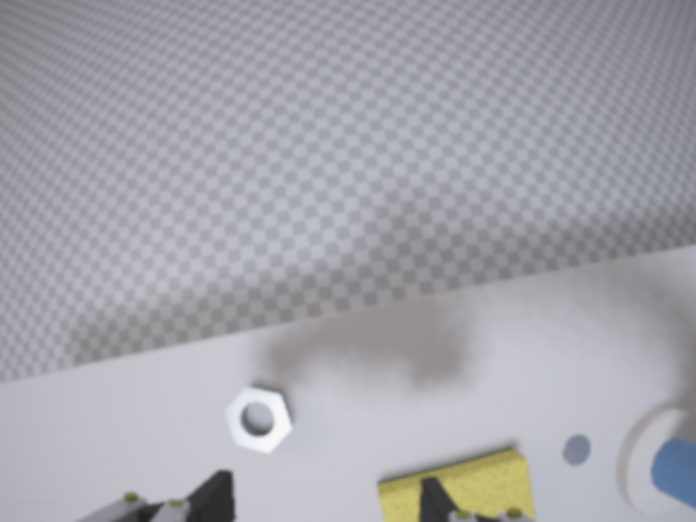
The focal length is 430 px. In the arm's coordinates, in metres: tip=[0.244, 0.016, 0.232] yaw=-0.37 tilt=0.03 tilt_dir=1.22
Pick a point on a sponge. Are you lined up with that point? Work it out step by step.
Sponge: at (470, 488)
Where the gripper would land: (339, 426)
Offset right in the image: about 0.085 m
Offset up in the image: about -0.036 m
Image right, in the arm's axes = (cos(yaw), sin(yaw)) = (cos(-0.37), sin(-0.37)) = (0.932, -0.362)
Image up, in the arm's axes = (-sin(yaw), cos(yaw)) = (0.362, 0.932)
Move = offset right * image right + offset up * image up = 0.085 * (0.932, -0.362) + (-0.036) * (0.362, 0.932) = (0.066, -0.064) m
Target = tip + move = (0.244, 0.016) + (0.066, -0.064) = (0.310, -0.048) m
Length of the move = sqrt(0.066^2 + (-0.064)^2) = 0.092 m
Lined up (within 0.02 m)? 0.092 >= 0.02, so no
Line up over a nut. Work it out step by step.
Nut: at (246, 426)
Where the gripper would land: (339, 426)
Offset right in the image: about -0.062 m
Offset up in the image: about -0.001 m
Image right, in the arm's axes = (cos(yaw), sin(yaw)) = (cos(-0.37), sin(-0.37)) = (0.932, -0.362)
Image up, in the arm's axes = (-sin(yaw), cos(yaw)) = (0.362, 0.932)
Move = offset right * image right + offset up * image up = -0.062 * (0.932, -0.362) + (-0.001) * (0.362, 0.932) = (-0.058, 0.022) m
Target = tip + move = (0.244, 0.016) + (-0.058, 0.022) = (0.186, 0.038) m
Length of the move = sqrt((-0.058)^2 + 0.022^2) = 0.062 m
Lined up before moving (within 0.02 m)? 0.062 >= 0.02, so no
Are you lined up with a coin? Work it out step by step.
Coin: at (578, 449)
Where the gripper would land: (339, 426)
Offset right in the image: about 0.177 m
Offset up in the image: about -0.022 m
Image right, in the arm's axes = (cos(yaw), sin(yaw)) = (cos(-0.37), sin(-0.37)) = (0.932, -0.362)
Image up, in the arm's axes = (-sin(yaw), cos(yaw)) = (0.362, 0.932)
Move = offset right * image right + offset up * image up = 0.177 * (0.932, -0.362) + (-0.022) * (0.362, 0.932) = (0.157, -0.085) m
Target = tip + move = (0.244, 0.016) + (0.157, -0.085) = (0.401, -0.069) m
Length of the move = sqrt(0.157^2 + (-0.085)^2) = 0.179 m
Lined up (within 0.02 m)? 0.179 >= 0.02, so no
